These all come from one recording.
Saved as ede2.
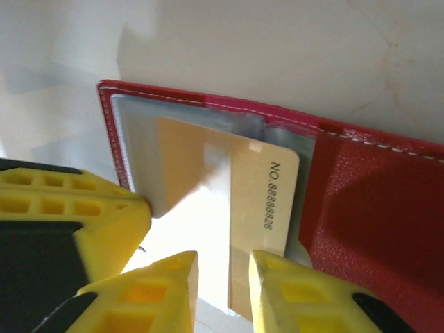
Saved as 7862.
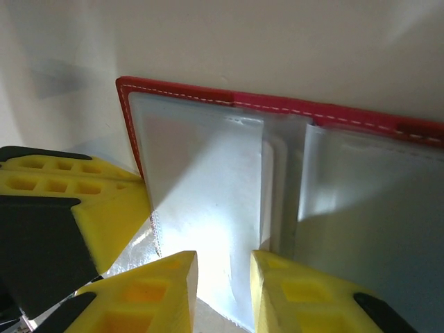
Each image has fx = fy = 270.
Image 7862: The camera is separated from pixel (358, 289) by 0.065 meters.
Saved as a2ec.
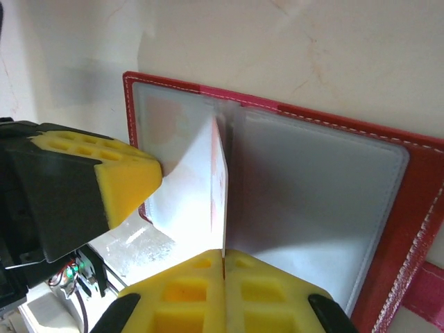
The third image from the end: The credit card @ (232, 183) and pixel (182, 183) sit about 0.024 meters from each other.
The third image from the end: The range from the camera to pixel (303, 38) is 0.072 meters.
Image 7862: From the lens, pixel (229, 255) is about 0.107 meters away.
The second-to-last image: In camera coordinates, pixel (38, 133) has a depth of 0.231 meters.
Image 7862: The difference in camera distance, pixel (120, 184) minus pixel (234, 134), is 0.042 meters.
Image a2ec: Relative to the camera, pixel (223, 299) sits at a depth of 0.061 meters.
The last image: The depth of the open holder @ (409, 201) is 0.081 meters.
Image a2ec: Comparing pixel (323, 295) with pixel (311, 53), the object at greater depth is pixel (311, 53).
